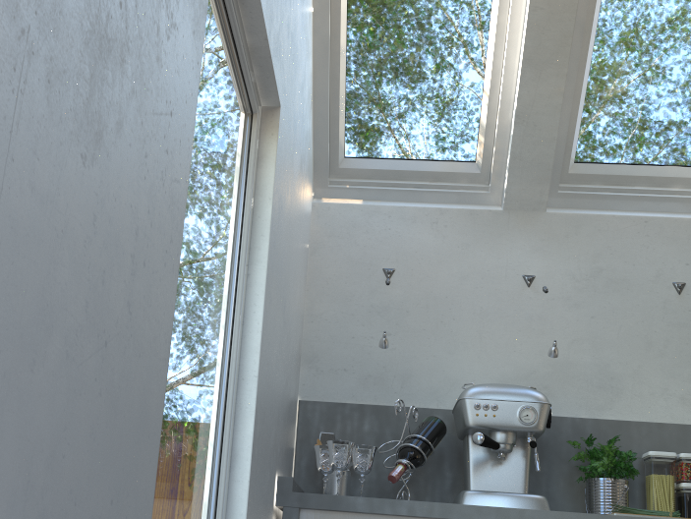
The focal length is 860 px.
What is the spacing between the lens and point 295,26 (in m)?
2.93

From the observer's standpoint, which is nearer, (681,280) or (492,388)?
(492,388)

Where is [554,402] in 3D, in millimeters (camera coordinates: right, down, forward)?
(835, 575, 3454)

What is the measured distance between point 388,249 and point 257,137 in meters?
1.28

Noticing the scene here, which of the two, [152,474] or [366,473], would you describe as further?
[366,473]

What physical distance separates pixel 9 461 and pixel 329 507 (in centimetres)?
213

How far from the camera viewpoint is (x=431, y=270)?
144 inches

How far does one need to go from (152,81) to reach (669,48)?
291cm

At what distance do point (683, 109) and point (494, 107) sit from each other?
765 mm

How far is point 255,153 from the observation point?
2.53 m

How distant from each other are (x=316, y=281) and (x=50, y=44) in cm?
283

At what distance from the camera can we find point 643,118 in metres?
3.73

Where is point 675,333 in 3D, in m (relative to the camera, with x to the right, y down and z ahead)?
(1.33, 0.31, 3.54)

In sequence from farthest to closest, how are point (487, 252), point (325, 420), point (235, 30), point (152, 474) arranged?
1. point (487, 252)
2. point (325, 420)
3. point (235, 30)
4. point (152, 474)

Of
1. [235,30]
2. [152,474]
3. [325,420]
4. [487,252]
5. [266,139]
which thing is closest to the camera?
[152,474]

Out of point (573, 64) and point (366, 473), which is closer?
point (366, 473)

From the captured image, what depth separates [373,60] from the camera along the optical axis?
3.70 meters

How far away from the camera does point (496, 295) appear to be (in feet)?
11.9

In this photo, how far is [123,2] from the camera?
108cm

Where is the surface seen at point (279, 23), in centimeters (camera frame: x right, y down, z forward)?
(-18, -67, 253)

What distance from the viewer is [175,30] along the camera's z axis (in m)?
1.34

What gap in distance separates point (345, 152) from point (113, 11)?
2.85m

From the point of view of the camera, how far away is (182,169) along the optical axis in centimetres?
140
